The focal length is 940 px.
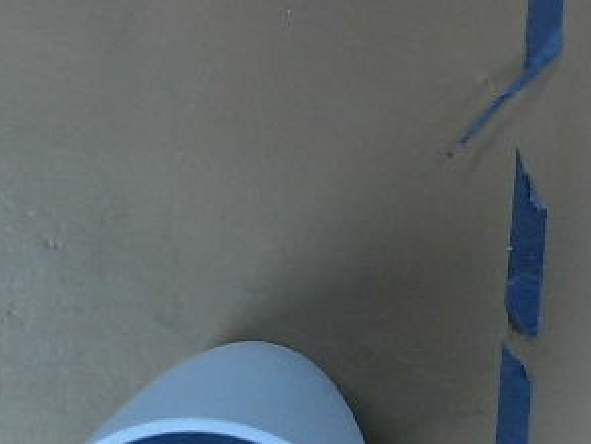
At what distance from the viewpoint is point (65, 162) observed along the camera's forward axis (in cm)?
28.6

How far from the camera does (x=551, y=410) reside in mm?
285

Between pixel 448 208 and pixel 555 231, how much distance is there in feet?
0.106

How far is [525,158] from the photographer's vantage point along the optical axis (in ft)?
0.903

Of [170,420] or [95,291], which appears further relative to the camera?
[95,291]

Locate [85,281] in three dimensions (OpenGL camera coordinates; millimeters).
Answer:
(-64, -18, -291)

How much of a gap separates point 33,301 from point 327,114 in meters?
0.108

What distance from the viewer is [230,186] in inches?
11.15

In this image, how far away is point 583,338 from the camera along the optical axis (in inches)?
11.09

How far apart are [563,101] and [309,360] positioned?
0.108 meters

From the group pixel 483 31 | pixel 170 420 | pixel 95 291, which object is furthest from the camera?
pixel 95 291

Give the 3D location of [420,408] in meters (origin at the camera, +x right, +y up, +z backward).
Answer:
(0.038, -0.057, -0.288)

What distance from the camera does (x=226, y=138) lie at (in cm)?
28.1

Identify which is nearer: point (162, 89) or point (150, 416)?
point (150, 416)

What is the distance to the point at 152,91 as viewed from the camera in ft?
0.921

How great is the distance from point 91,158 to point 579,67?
0.148 metres

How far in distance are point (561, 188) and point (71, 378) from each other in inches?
6.32

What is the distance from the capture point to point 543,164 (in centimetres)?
27.5

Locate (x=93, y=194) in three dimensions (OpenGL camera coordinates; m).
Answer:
(-0.061, 0.008, -0.287)

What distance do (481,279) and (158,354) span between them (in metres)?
0.101

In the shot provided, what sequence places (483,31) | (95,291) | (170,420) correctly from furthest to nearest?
(95,291)
(483,31)
(170,420)

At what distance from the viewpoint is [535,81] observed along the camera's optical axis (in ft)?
0.892

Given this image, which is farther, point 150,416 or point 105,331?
point 105,331
